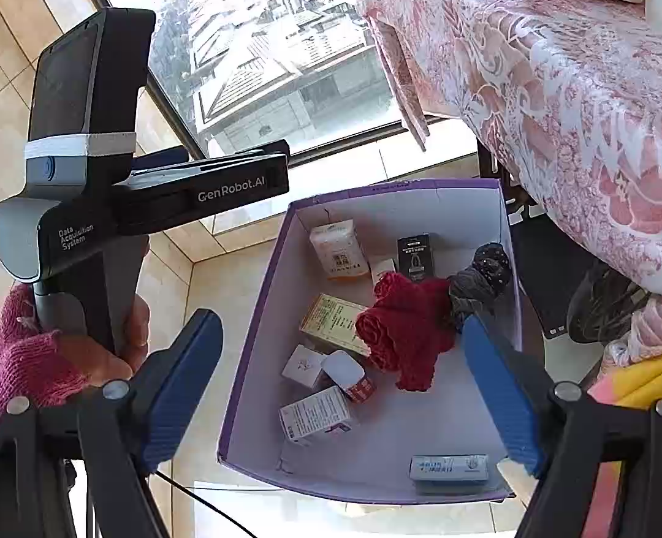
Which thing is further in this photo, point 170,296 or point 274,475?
point 170,296

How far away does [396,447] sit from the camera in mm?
330

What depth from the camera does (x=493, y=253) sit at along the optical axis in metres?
0.346

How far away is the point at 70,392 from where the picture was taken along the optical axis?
0.131 meters

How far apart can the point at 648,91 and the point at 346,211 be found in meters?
0.342

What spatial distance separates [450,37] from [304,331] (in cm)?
32.9

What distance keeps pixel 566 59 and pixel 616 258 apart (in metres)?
0.101

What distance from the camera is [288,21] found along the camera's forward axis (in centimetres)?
87.4

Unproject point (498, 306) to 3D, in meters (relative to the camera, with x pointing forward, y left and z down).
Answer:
(0.329, -0.155, 0.039)

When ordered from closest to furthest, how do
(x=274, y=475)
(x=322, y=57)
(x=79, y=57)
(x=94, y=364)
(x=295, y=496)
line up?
(x=79, y=57)
(x=94, y=364)
(x=274, y=475)
(x=295, y=496)
(x=322, y=57)

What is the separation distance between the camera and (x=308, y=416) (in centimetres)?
34.9

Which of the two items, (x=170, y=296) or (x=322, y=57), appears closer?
(x=322, y=57)

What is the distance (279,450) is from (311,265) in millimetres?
220

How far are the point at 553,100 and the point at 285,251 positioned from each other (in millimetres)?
312

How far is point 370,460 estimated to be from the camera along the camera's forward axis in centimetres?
33.2

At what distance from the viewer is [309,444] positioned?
358 millimetres

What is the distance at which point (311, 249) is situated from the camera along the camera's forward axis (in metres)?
0.463

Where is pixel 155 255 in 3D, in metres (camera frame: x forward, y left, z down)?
(1.093, 0.546, -0.030)

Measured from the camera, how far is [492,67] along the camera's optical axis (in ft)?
0.719

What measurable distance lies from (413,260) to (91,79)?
0.362m

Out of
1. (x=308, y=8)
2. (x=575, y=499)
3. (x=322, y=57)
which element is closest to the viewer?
(x=575, y=499)

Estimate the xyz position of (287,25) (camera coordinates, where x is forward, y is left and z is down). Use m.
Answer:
(0.882, 0.128, -0.666)

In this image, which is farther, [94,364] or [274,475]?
[274,475]
